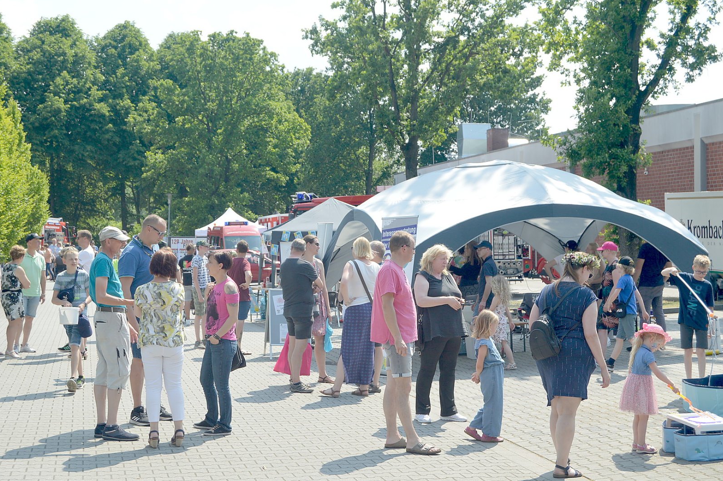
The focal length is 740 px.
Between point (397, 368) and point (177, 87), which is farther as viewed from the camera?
point (177, 87)

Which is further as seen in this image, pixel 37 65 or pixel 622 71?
pixel 37 65

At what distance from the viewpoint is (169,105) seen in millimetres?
48264

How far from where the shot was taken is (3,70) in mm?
47346

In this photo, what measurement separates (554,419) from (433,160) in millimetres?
51113

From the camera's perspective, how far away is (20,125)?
38760mm

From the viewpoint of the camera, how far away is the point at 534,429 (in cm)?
733

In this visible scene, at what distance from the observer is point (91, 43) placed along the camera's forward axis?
56.2 meters

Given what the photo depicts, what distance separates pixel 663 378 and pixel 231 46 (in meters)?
45.5

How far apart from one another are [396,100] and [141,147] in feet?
92.4

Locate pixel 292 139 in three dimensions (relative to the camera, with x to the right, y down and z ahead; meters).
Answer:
(-4.72, -6.87, 50.24)

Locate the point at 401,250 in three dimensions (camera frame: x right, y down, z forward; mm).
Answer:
(346, 87, 6329)

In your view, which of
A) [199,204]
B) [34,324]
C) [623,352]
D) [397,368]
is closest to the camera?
[397,368]

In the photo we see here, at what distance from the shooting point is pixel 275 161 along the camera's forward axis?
161ft

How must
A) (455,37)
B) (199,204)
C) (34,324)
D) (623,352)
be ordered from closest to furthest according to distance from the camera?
(623,352)
(34,324)
(455,37)
(199,204)

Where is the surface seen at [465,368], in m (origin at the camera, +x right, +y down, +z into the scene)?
(1.55, 1.90, 10.98)

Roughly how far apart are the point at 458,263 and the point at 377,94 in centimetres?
1677

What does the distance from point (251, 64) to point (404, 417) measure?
4482 centimetres

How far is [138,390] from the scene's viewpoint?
23.8 ft

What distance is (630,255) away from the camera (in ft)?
63.5

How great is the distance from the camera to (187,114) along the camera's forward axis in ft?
160

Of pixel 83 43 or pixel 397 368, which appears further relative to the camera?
pixel 83 43

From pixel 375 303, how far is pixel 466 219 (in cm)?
515
